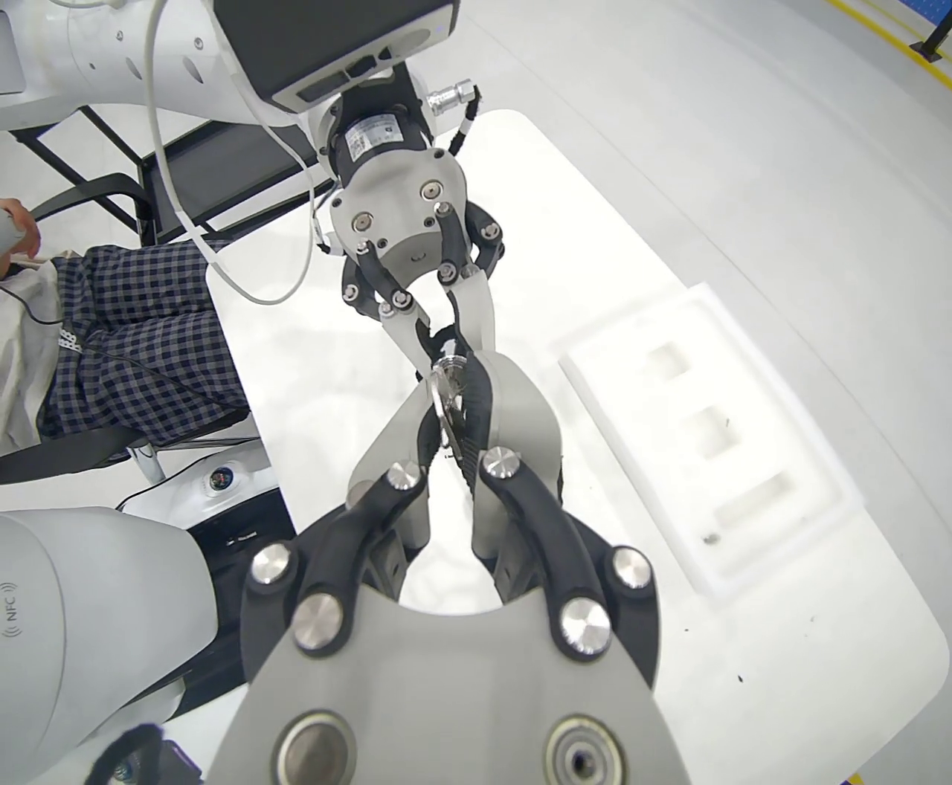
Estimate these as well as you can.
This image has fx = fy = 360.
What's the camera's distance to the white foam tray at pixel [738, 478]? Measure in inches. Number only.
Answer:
14.9
